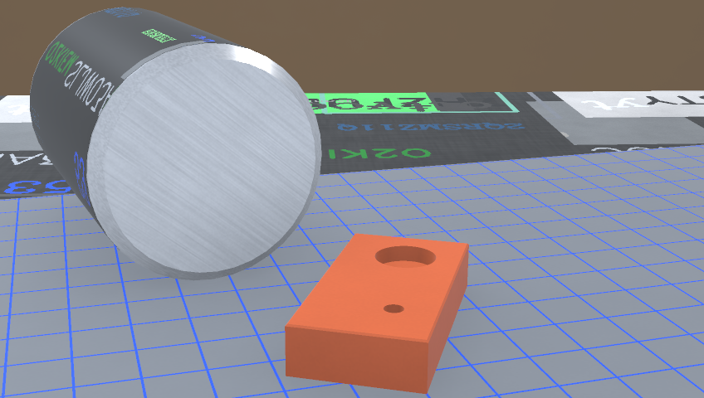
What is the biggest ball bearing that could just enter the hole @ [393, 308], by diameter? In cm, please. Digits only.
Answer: 0.5
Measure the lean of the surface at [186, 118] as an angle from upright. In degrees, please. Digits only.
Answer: 0
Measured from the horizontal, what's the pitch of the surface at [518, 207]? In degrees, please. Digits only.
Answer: 0
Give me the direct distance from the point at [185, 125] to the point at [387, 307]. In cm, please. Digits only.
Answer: 8.2
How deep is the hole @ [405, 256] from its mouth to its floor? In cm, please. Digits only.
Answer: 0.5
